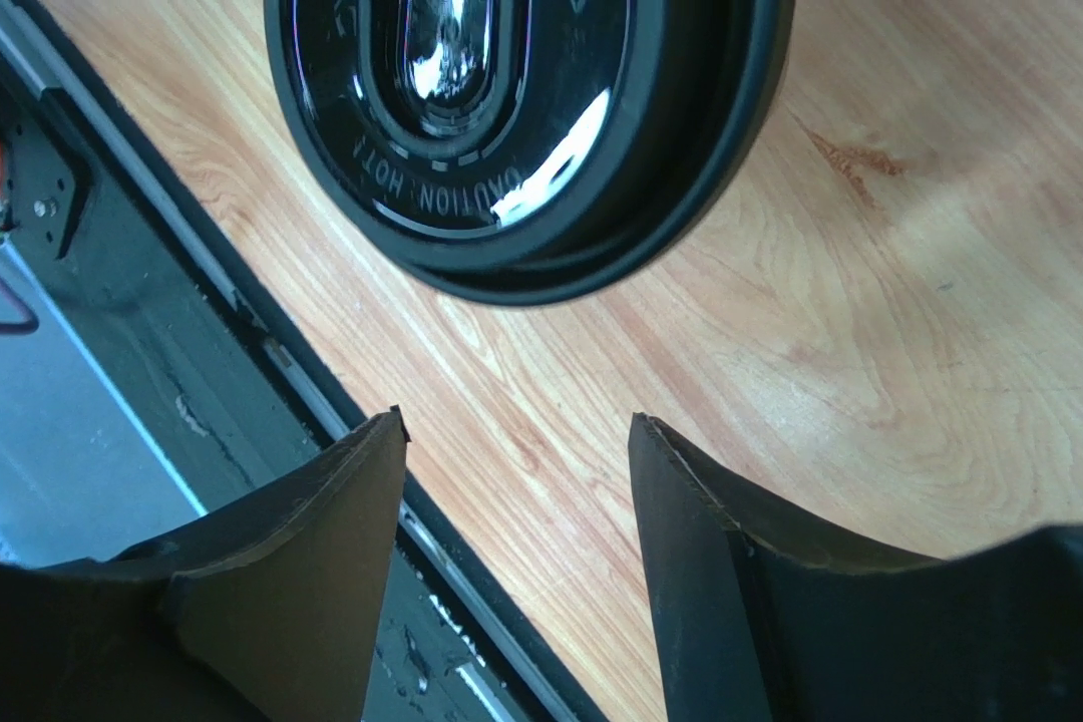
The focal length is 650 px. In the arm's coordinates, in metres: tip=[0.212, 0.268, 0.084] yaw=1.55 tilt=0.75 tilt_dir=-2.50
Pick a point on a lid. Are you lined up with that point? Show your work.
Lid: pixel (515, 135)
Going straight down, the gripper lands at: (627, 350)
Gap right in the image: about 0.015 m, after correcting for the viewing angle (in raw pixels, the point is left of the landing spot)
Gap up in the image: about 0.064 m
Image right, in the arm's axes = (cos(yaw), sin(yaw)) = (cos(1.55), sin(1.55)) = (0.021, 1.000)
Image up, in the arm's axes = (-sin(yaw), cos(yaw)) = (-1.000, 0.021)
Move = gap right * image right + gap up * image up = 0.015 * (0.021, 1.000) + 0.064 * (-1.000, 0.021) = (-0.064, 0.016) m
Goal = tip + move = (0.212, 0.268) + (-0.064, 0.016) = (0.148, 0.284) m
Distance to move = sqrt((-0.064)^2 + 0.016^2) = 0.066 m
Lined up (within 0.02 m)? 0.066 >= 0.02, so no
